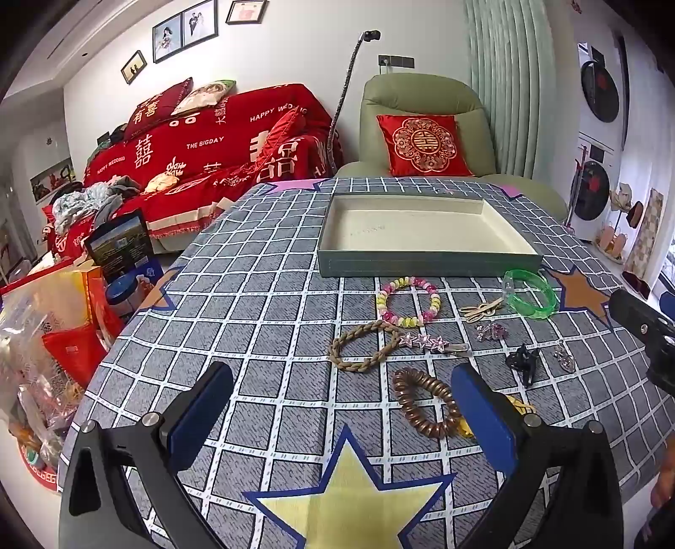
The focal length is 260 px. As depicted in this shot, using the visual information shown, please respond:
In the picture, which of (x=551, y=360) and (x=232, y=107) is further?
(x=232, y=107)

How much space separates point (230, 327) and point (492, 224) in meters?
0.434

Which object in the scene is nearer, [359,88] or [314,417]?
[314,417]

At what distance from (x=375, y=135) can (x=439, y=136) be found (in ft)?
1.075

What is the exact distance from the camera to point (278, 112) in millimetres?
1338

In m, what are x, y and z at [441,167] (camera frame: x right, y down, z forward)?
(0.461, -0.553, 1.034)

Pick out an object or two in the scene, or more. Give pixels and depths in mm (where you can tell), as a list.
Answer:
- empty green tray (426, 259): 274 mm
- green bangle (530, 292)
- star hair clip (426, 341): 215 mm
- brown coil tie (422, 403)
- red-covered sofa (202, 143): 1402 mm
- braided tan band (365, 346)

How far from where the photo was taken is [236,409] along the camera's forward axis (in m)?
0.174

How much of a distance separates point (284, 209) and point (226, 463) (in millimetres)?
448

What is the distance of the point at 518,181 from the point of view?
34.56 inches

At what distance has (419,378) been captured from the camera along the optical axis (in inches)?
7.34

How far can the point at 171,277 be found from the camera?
1.043 feet

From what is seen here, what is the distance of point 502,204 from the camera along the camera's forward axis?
497mm

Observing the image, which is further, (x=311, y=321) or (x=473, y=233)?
(x=473, y=233)

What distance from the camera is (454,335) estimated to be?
0.220 m

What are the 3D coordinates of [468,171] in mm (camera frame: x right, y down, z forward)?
(611, -564, 1049)

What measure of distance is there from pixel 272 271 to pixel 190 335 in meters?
0.128

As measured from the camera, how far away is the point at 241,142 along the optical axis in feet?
4.619
